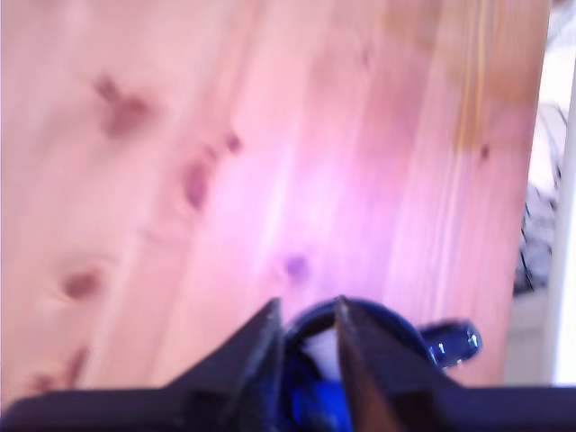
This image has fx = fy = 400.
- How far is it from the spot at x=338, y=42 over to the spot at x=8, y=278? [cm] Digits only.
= 29.6
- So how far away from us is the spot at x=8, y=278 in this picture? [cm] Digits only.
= 28.2
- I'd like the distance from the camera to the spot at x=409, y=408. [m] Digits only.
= 0.063
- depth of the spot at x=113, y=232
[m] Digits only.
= 0.289
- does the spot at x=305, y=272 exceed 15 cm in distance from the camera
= yes
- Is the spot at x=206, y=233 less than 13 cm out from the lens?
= no
